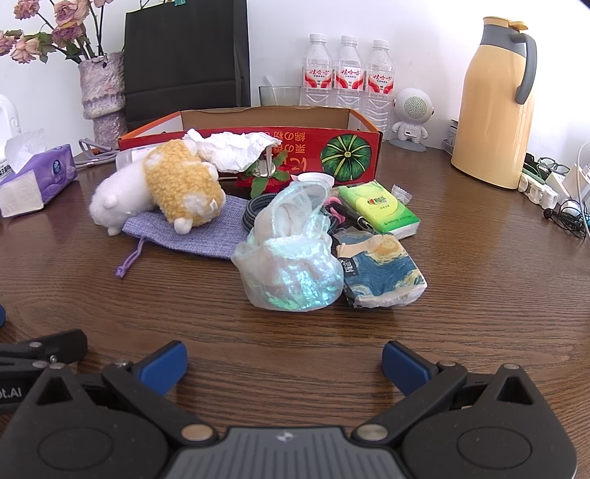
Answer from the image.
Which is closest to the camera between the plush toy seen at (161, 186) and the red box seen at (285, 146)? the plush toy
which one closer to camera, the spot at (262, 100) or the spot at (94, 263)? the spot at (94, 263)
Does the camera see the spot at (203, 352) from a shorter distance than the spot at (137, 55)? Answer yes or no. yes
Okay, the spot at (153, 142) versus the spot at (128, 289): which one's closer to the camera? the spot at (128, 289)
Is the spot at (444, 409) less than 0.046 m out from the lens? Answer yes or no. no
